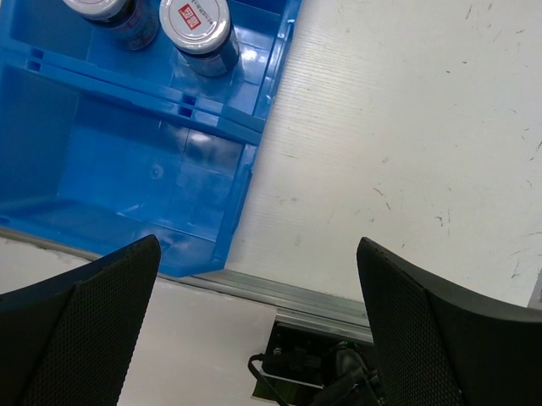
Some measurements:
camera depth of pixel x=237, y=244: 16.3 inches
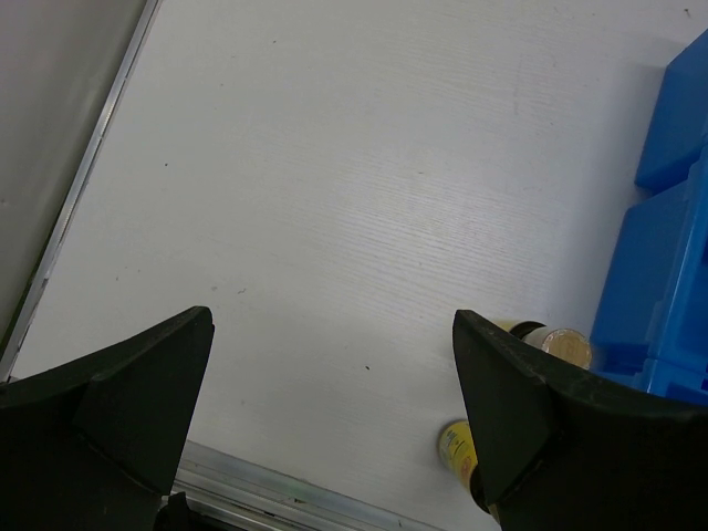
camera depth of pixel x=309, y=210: 15.9 inches
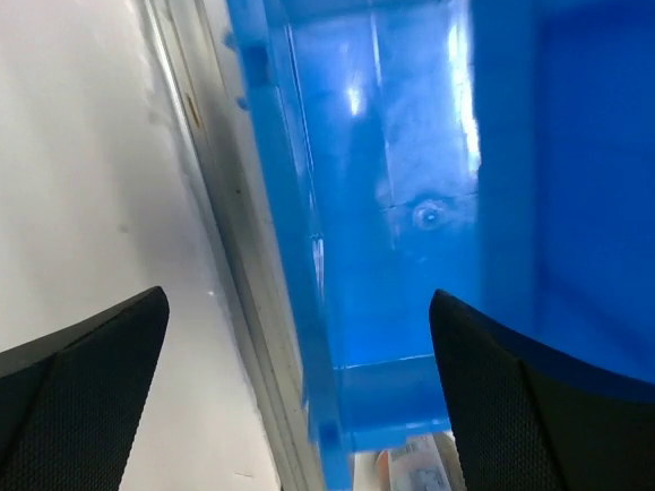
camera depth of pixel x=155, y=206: 9.6 inches
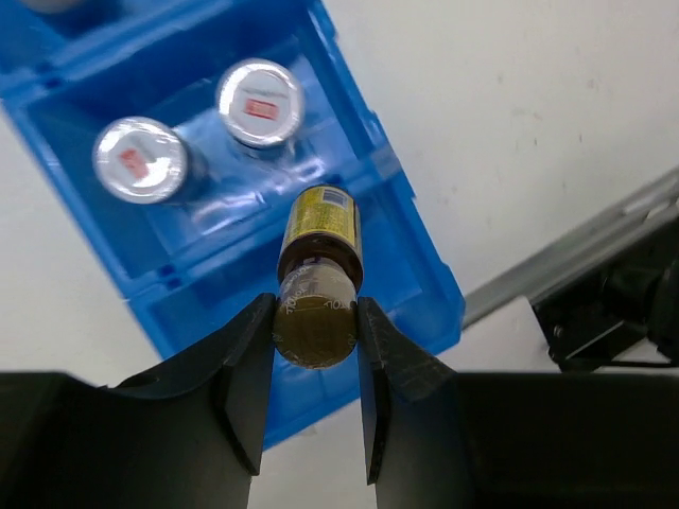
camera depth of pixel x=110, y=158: 11.4 inches
